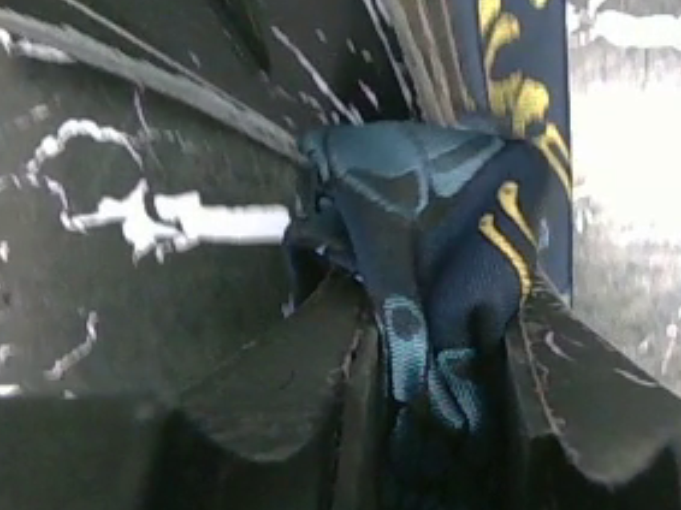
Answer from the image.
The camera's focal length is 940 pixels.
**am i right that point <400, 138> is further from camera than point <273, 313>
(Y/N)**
N

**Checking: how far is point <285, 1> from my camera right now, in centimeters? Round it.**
In this image, the depth of point <285, 1> is roughly 12cm.

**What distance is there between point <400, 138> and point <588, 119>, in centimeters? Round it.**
In the real scene, point <400, 138> and point <588, 119> are separated by 4cm, point to point.

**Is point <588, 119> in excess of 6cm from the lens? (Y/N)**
Y

